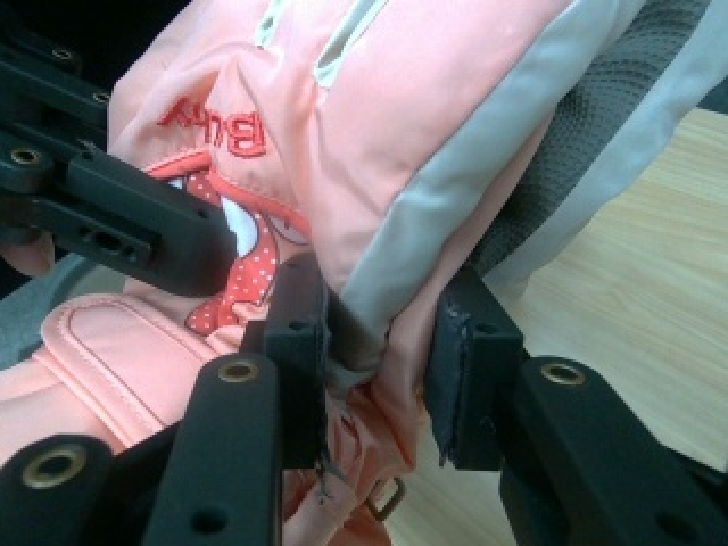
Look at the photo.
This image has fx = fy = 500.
1. What's the camera's distance to the point at (576, 51)? Reply in plain English.
Looks like 6.8 centimetres.
2. 10 centimetres: is the spot seen at (376, 126) farther than that from the camera?
no
3. Is the camera more than 4.6 centimetres away from the point at (515, 462)?
yes
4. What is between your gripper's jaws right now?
A fold of pink fabric with grey trim is between my jaws.
5. Need to know the nearer one: the grey-trimmed fabric seen at (376, 342) or the point at (649, 251). Reply in plain English.
I'd say the grey-trimmed fabric seen at (376, 342).
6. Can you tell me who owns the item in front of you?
No, I can't tell from the photo.
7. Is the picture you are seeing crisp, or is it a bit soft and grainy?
It is a bit soft and grainy, though the main shapes are still clear.
